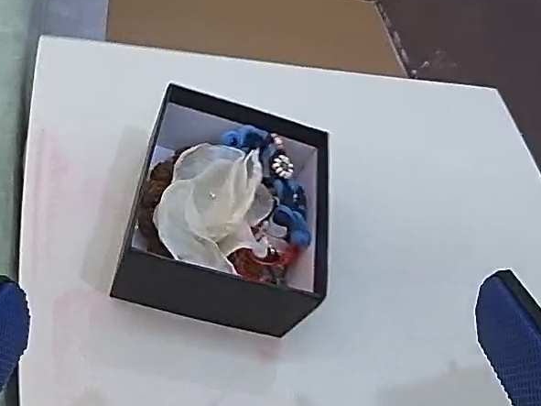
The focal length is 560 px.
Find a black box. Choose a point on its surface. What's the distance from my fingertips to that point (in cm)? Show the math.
Where the fingertips would meet: at (249, 269), depth ~ 13.1 cm
Black box: at (190, 118), depth ~ 34.9 cm
Forward = object depth - fingertip depth = 34.9 - 13.1 = 21.8 cm
Right of the fingertips ~ -3.7 cm
Down from the fingertips ~ -3.7 cm
Total distance = sqrt(forward**2 + right**2 + down**2) = sqrt(21.8**2 + (-3.7)**2 + (-3.7)**2) = 22.4 cm
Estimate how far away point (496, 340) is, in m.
0.100
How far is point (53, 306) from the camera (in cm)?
27.9
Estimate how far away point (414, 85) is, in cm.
51.1
